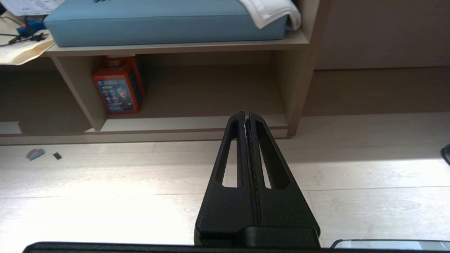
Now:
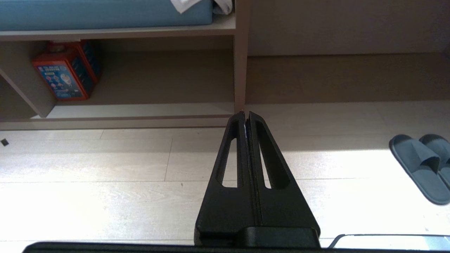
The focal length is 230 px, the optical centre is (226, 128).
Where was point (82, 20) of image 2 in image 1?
[161, 36]
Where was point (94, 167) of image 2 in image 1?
[152, 179]
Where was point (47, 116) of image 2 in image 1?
[101, 129]
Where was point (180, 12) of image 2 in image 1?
[260, 27]
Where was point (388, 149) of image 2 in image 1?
[441, 159]
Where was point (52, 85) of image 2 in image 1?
[107, 98]
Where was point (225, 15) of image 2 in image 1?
[294, 31]
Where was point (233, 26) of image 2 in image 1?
[306, 41]
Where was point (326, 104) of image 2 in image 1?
[369, 115]
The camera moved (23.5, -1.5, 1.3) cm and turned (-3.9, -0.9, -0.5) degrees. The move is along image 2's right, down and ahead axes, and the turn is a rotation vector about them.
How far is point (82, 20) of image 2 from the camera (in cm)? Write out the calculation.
Same point in image 1: (161, 36)
Lens distortion: small
With the camera's turn undone = (161, 36) rotated by (3.9, 0.9, 0.5) degrees = (164, 17)
Disparity in x = 164 - 82 = 82 px
Pixels from centre = 164 - 226 = -62 px
Depth = (focal length * move right - pixels from centre * move ahead) / disparity = (230 * 23.5 - (-62) * 1.3) / 82 = (5405 - (-80.6)) / 82 = 5485.6 / 82 = 66.9 cm
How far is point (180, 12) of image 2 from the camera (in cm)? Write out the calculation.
Same point in image 1: (260, 27)
Lens distortion: small
With the camera's turn undone = (260, 27) rotated by (3.9, 0.9, 0.5) degrees = (266, 8)
Disparity in x = 266 - 180 = 86 px
Pixels from centre = 266 - 226 = 40 px
Depth = (focal length * move right - pixels from centre * move ahead) / disparity = (230 * 23.5 - 40 * 1.3) / 86 = (5405 - 52) / 86 = 5353 / 86 = 62.2 cm
